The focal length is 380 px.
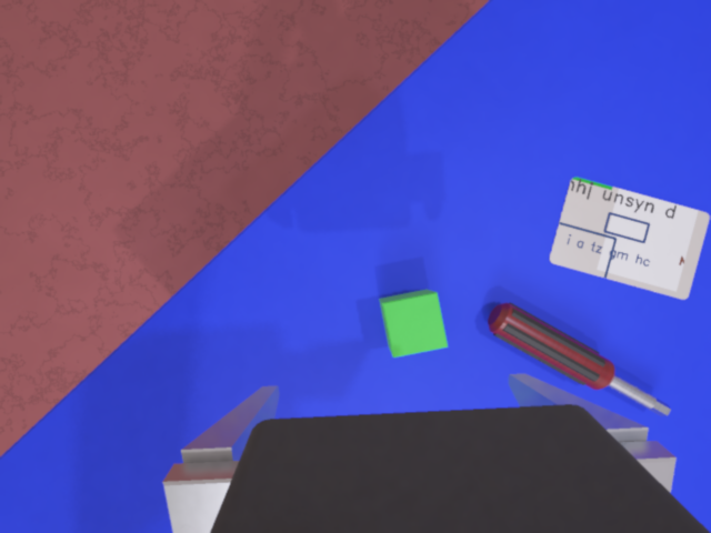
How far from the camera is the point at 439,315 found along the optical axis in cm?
19.7

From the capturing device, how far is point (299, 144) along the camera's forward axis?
945mm

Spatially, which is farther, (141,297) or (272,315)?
(141,297)

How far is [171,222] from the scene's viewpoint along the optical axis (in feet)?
3.096

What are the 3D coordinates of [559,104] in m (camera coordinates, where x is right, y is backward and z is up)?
(0.123, -0.228, 0.098)

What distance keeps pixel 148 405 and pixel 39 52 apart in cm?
116.3

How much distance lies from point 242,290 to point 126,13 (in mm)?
1096

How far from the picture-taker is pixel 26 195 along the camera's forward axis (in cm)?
94.4

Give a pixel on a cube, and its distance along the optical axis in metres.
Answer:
(413, 322), 0.197 metres

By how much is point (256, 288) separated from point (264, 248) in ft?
0.081

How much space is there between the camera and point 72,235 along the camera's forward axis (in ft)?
3.096

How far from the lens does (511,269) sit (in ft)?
0.745

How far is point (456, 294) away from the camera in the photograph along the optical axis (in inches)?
8.93

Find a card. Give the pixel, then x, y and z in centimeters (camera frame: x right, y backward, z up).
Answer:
(629, 238), at (16.4, -22.6, 1.7)

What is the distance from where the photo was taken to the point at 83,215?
94.4cm

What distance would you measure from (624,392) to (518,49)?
21.0 centimetres

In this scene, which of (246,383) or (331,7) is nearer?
(246,383)

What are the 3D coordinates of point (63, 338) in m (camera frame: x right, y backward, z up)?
(-0.728, -0.942, -0.179)

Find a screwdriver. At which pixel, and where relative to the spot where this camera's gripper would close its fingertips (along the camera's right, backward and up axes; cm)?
(564, 354), offset (10.2, -7.9, -0.8)
